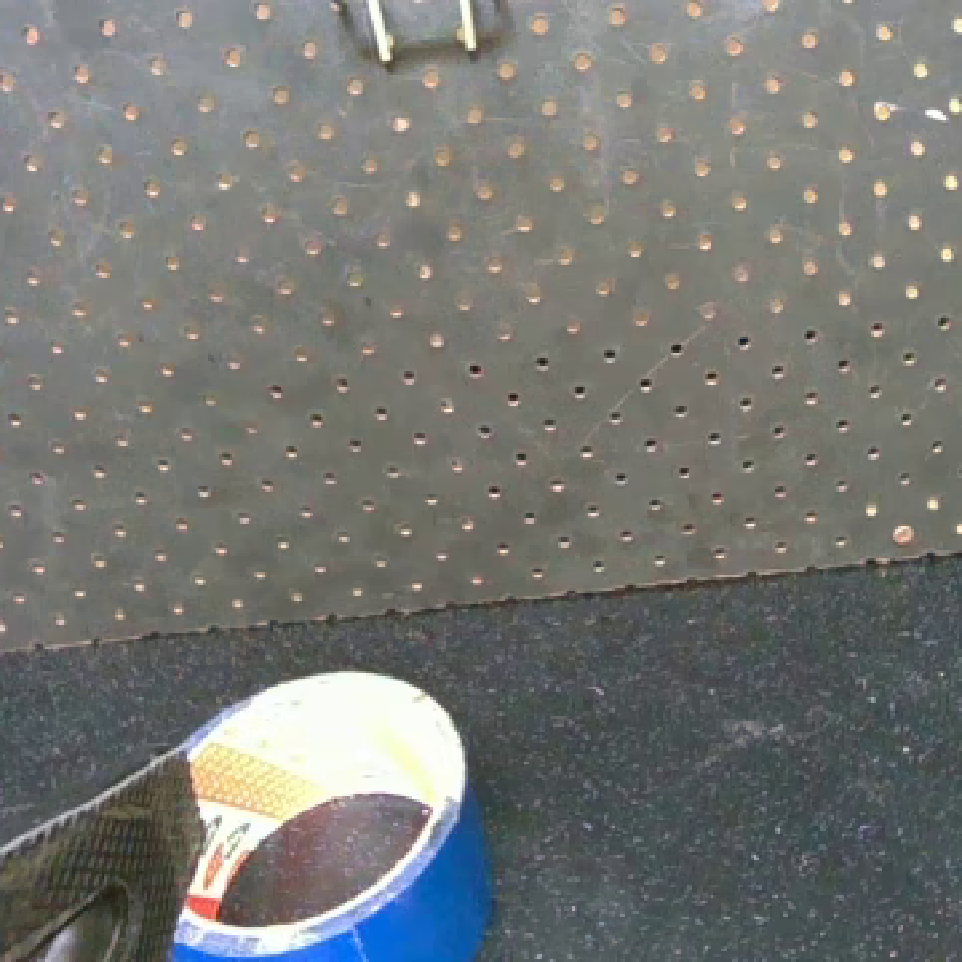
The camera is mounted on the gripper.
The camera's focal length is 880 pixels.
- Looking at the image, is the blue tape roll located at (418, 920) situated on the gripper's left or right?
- left
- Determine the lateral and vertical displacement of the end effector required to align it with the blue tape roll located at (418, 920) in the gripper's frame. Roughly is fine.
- left 5 centimetres, down 12 centimetres
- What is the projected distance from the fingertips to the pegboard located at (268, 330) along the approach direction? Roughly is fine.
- 24 centimetres
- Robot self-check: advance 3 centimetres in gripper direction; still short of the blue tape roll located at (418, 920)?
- yep
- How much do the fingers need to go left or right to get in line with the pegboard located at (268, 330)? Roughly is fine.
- left 13 centimetres
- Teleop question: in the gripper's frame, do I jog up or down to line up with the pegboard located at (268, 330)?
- down
